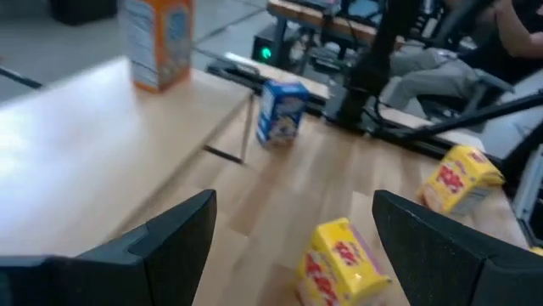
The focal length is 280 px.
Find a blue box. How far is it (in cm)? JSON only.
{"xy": [285, 96], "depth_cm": 47.7}
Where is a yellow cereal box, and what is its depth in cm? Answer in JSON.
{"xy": [342, 277], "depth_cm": 24.3}
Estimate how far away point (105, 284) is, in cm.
4.7
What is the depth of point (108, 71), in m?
0.365
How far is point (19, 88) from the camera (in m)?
1.875
